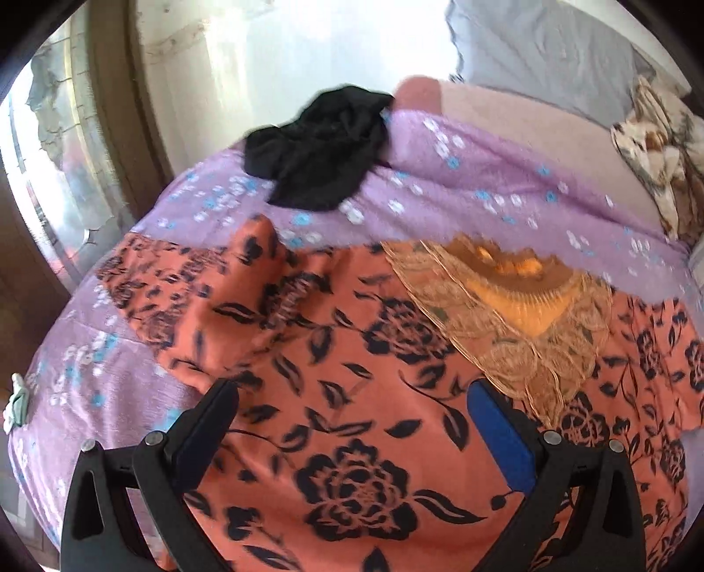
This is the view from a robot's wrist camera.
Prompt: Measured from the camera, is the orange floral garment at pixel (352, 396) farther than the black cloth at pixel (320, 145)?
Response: no

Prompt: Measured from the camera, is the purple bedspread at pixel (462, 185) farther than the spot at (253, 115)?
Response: no

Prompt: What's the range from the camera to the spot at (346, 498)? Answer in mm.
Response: 126

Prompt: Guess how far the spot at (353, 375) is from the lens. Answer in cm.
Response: 18.5

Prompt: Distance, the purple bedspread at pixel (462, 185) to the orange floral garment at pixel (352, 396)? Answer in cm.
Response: 38.7

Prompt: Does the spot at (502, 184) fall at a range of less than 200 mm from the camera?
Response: no

